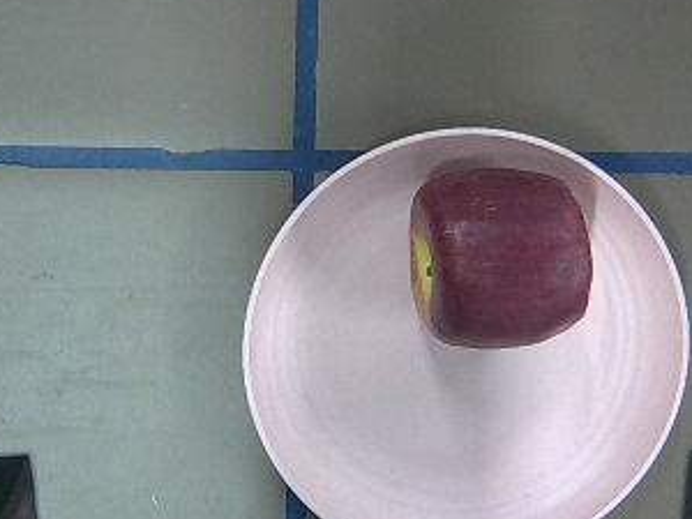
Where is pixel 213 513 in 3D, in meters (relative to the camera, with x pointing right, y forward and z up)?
(-0.063, 0.513, -0.120)

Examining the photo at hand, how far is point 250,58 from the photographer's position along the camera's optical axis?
481 mm

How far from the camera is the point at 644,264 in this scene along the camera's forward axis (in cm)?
49.1

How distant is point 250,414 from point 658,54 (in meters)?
0.25

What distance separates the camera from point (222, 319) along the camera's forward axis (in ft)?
1.64

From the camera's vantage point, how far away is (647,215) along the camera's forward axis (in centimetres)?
48.1

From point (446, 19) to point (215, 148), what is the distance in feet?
0.39

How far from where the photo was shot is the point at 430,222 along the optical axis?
1.431 ft

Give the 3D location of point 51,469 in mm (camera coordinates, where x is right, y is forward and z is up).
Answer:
(-138, 503, -99)

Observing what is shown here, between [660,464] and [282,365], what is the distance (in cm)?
18.8

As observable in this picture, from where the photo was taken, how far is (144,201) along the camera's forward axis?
19.17 inches

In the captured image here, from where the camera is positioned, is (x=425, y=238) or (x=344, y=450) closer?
(x=425, y=238)

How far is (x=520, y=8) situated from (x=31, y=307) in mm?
261

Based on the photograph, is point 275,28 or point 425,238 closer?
point 425,238

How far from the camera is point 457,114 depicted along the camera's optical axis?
0.49m

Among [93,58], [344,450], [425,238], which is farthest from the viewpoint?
[344,450]

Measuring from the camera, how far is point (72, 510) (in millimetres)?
507

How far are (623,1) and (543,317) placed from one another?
0.16m

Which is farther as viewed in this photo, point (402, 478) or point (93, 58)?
point (402, 478)

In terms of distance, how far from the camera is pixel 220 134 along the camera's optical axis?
485 mm

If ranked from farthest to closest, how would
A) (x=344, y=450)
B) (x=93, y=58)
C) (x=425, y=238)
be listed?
(x=344, y=450), (x=93, y=58), (x=425, y=238)

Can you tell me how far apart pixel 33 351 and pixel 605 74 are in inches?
11.47

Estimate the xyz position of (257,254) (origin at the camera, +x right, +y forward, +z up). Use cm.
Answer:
(-4.1, 49.6, 0.2)
